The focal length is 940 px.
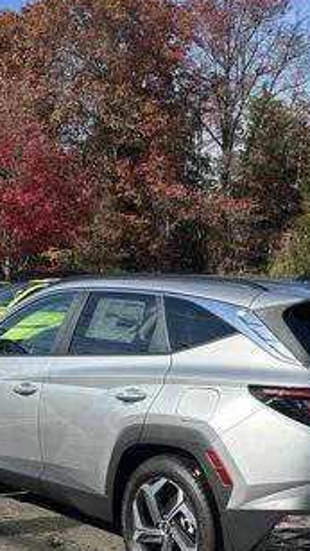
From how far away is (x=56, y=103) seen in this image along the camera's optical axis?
132 ft

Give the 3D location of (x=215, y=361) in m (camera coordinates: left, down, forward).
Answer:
(-0.29, 0.42, 4.52)

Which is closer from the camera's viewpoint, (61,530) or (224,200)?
(61,530)

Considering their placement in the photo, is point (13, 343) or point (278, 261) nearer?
point (13, 343)

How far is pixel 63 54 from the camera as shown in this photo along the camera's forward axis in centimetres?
4085

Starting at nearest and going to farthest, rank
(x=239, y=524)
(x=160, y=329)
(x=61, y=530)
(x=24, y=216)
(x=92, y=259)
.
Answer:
1. (x=239, y=524)
2. (x=160, y=329)
3. (x=61, y=530)
4. (x=24, y=216)
5. (x=92, y=259)

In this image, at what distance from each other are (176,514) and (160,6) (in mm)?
37984

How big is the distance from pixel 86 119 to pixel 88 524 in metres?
35.5

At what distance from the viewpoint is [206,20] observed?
41.1 metres

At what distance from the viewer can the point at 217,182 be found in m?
44.1

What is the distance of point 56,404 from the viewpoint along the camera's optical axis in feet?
17.6

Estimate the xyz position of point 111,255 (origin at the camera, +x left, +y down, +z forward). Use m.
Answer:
(1.80, -0.81, 39.97)

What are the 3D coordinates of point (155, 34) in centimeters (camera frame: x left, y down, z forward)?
(-3, -999, 4035)

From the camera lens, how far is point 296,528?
4.09 metres

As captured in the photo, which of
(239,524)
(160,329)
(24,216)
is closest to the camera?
(239,524)

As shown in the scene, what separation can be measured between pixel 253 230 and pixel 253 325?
3863 centimetres

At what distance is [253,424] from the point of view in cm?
420

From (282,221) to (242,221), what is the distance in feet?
18.3

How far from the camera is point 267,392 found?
420 cm

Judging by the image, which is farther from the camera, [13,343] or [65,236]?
[65,236]

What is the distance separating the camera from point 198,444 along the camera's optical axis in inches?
173

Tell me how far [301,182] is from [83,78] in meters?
12.1

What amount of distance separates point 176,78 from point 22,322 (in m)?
36.7
